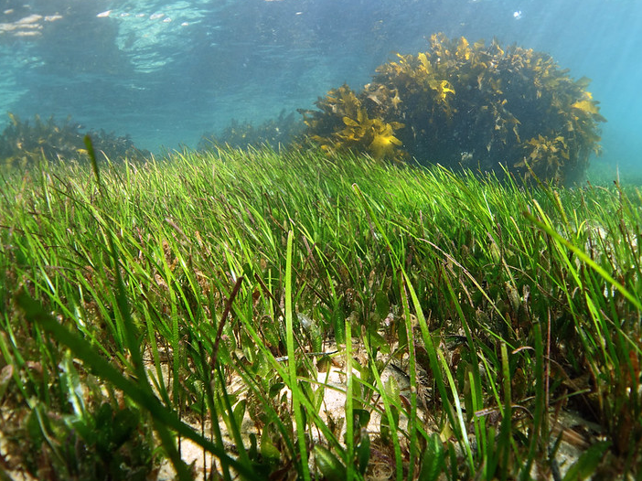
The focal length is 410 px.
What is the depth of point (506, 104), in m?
1.970
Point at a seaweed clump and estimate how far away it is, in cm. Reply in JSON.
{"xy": [467, 113], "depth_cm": 188.4}
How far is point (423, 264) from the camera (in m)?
0.645
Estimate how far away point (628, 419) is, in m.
0.471
